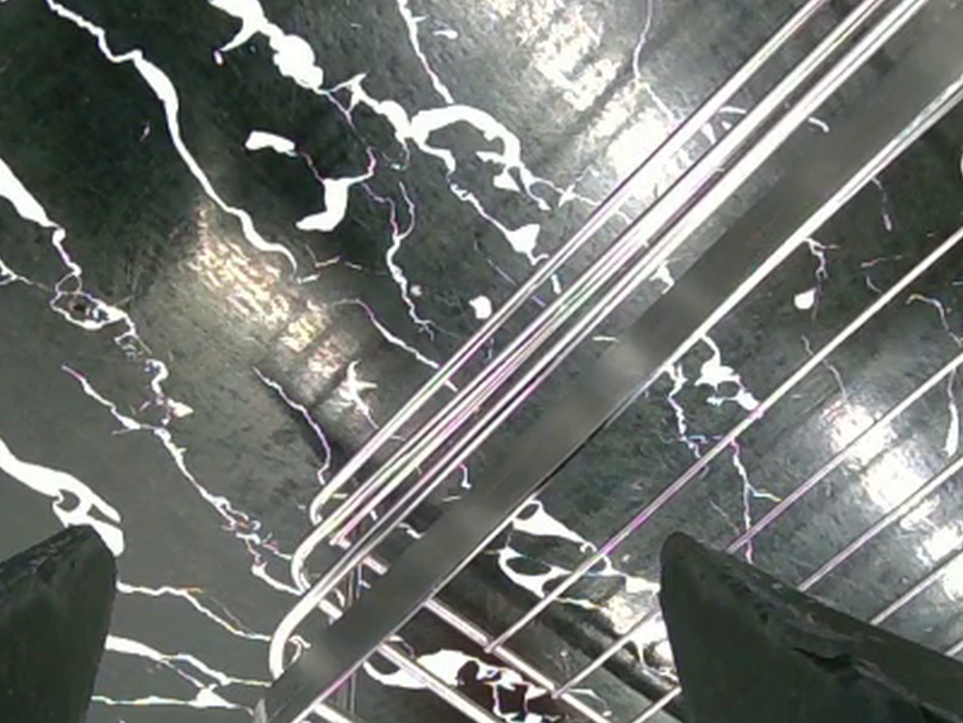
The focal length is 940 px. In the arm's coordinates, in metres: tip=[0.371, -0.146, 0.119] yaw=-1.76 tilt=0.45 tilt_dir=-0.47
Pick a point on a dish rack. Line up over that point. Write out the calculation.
Dish rack: at (338, 666)
Where the gripper would land: (343, 331)
Offset right in the image ≈ -0.009 m
Offset up in the image ≈ -0.021 m
Image right, in the arm's axes = (cos(yaw), sin(yaw)) = (cos(-1.76), sin(-1.76)) = (-0.188, -0.982)
Image up, in the arm's axes = (-sin(yaw), cos(yaw)) = (0.982, -0.188)
Move = offset right × image right + offset up × image up = -0.009 × (-0.188, -0.982) + (-0.021) × (0.982, -0.188) = (-0.019, 0.013) m
New position = tip + move = (0.371, -0.146) + (-0.019, 0.013) = (0.352, -0.133) m
Distance to move = √((-0.019)² + 0.013²) = 0.023 m
Lined up already (within 0.02 m)? 0.023 ≥ 0.02, so no
